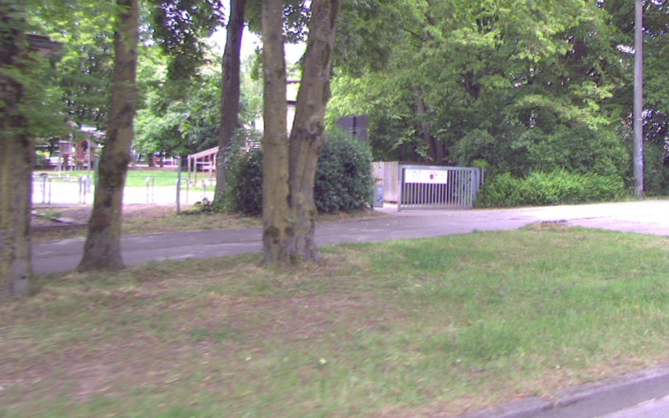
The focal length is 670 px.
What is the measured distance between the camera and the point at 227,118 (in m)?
50.8

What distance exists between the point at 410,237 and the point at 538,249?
2.65 metres

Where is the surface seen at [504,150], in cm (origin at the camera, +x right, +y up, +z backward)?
(567, 186, -2175)

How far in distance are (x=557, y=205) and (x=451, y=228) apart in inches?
291

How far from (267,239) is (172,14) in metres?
7.52

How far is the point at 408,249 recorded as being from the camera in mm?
9803

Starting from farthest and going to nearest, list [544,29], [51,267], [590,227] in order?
[544,29]
[590,227]
[51,267]

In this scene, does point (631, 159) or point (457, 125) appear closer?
point (631, 159)

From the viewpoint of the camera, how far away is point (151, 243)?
1127 cm

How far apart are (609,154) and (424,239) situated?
1332cm

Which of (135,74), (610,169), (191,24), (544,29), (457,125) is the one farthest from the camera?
(457,125)

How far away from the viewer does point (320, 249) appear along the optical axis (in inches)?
403

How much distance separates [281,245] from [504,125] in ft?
51.5

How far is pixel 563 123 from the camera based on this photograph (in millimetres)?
21366

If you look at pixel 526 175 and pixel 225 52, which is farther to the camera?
pixel 225 52

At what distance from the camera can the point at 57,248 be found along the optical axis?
419 inches

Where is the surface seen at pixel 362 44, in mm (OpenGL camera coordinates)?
(790, 4273, -17850)

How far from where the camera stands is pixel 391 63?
2233 centimetres

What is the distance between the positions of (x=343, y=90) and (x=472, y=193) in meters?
7.16

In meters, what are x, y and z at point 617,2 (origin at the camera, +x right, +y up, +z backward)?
(11.06, 7.71, -24.78)

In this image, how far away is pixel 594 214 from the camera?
1622 centimetres

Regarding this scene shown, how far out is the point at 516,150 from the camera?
895 inches

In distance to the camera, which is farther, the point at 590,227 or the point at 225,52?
the point at 225,52
